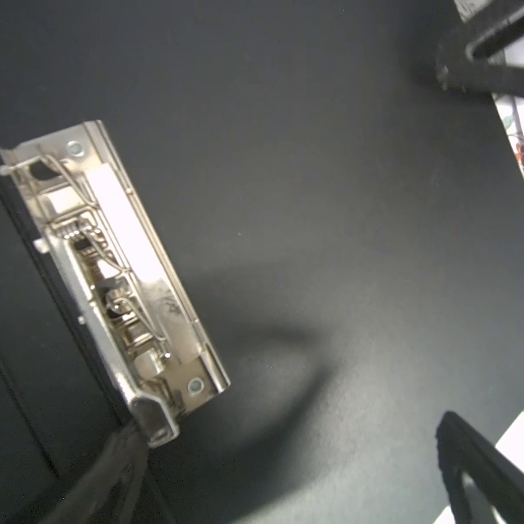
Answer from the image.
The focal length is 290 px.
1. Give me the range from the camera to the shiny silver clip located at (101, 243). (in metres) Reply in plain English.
The shiny silver clip located at (101, 243) sits 0.096 metres from the camera.
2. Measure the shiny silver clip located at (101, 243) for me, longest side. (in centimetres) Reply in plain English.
Measured along its longest side, the shiny silver clip located at (101, 243) is about 9.6 centimetres.
